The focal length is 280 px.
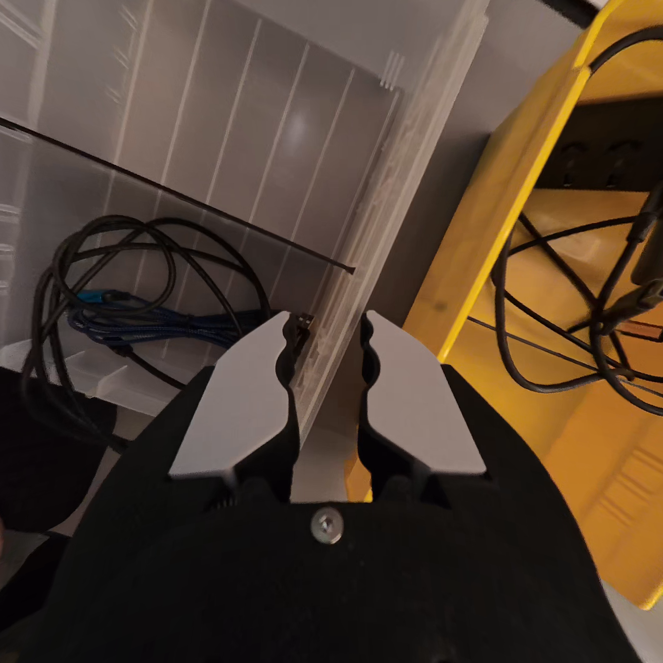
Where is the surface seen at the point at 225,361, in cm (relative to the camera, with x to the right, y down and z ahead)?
(-3.7, 1.0, 9.7)

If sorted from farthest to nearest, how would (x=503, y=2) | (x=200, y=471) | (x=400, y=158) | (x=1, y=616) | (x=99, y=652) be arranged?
1. (x=1, y=616)
2. (x=503, y=2)
3. (x=400, y=158)
4. (x=200, y=471)
5. (x=99, y=652)

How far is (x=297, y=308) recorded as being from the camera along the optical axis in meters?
0.23

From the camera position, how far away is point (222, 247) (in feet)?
0.72

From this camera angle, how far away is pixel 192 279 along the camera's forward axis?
0.745 ft

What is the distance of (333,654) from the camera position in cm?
3.7

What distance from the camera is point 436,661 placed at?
0.04 meters

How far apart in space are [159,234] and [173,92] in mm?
101

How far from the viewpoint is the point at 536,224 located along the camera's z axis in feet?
0.73

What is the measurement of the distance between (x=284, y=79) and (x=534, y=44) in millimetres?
177

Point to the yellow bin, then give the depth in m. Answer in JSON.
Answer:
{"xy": [477, 272], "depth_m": 0.134}

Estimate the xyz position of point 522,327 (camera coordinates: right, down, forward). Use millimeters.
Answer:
(167, -3, 243)

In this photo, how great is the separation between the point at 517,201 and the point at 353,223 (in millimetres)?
120

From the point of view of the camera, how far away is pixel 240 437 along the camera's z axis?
0.231ft

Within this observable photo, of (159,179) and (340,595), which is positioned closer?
(340,595)

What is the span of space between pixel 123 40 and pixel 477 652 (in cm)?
31.8

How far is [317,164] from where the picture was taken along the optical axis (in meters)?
0.21

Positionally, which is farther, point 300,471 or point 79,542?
point 300,471
